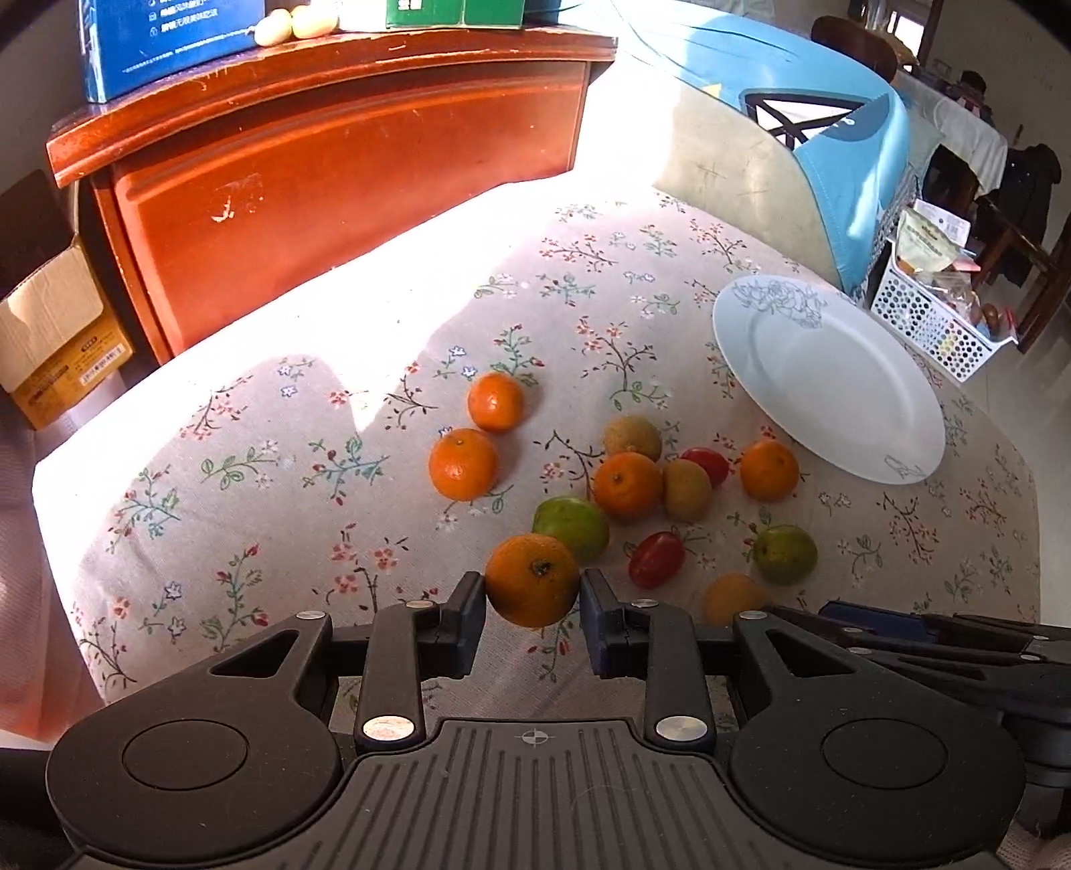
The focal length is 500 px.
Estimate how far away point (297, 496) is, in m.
0.22
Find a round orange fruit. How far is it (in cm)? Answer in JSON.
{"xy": [626, 484], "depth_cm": 21.8}
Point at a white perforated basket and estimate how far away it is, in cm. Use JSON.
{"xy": [905, 306], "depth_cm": 98.8}
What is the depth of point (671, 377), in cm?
29.9
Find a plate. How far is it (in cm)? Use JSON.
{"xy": [827, 373], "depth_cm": 31.9}
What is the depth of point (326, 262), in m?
0.33
